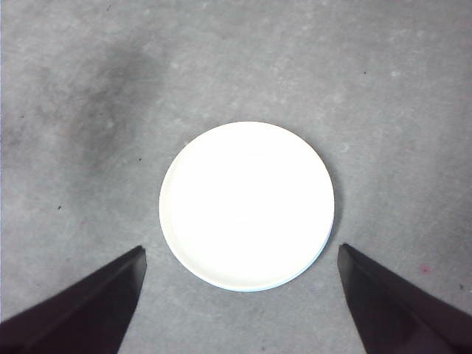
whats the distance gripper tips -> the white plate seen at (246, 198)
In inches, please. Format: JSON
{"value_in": 11}
